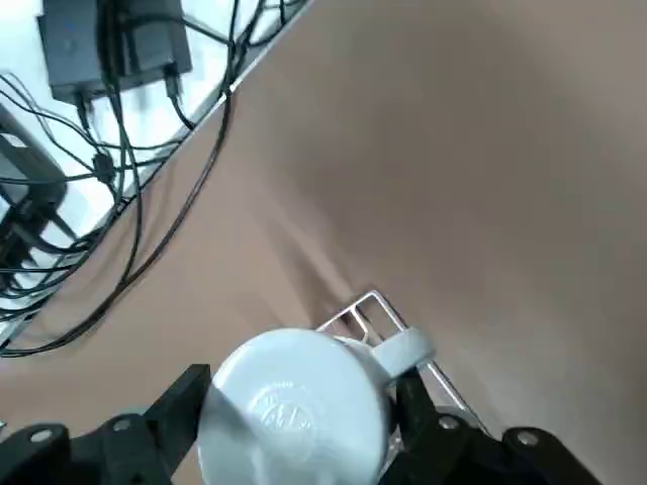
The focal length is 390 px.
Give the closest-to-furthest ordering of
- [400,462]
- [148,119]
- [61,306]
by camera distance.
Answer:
[400,462] → [148,119] → [61,306]

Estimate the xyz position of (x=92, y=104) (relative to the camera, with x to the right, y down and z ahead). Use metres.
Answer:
(-0.255, -0.158, 0.427)

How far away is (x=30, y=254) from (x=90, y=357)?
14.0 cm

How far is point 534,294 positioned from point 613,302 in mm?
59

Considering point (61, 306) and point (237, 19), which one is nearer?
point (237, 19)

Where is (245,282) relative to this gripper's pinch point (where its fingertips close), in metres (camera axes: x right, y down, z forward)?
(-0.073, -0.016, 0.241)

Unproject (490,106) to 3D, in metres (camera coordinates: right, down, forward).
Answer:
(0.138, -0.118, 0.326)

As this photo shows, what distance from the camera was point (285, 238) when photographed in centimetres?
38.2

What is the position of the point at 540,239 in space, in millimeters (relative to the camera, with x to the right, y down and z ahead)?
(180, -7, 326)

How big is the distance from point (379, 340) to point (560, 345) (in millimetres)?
153

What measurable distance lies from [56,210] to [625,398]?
59.7 centimetres

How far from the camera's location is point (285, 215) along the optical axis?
380 millimetres

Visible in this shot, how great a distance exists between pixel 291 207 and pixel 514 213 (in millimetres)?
198

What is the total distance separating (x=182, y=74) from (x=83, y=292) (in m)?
0.270

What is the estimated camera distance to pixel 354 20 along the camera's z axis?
0.347 metres

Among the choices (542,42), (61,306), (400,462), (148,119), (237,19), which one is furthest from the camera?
(61,306)

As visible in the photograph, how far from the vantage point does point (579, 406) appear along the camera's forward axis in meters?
0.331

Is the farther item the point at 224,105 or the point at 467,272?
the point at 224,105

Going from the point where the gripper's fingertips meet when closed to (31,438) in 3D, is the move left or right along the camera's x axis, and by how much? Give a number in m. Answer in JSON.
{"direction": "left", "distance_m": 0.063}

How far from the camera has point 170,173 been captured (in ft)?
1.338

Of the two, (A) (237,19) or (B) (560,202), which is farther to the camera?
(A) (237,19)

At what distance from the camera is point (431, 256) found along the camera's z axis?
0.349 m

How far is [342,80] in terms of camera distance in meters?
0.355

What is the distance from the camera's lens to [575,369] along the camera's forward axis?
32.9 centimetres

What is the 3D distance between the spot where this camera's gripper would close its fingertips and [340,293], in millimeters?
219

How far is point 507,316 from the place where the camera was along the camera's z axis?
338mm

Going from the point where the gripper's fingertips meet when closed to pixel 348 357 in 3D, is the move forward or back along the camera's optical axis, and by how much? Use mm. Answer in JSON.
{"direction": "back", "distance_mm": 31}
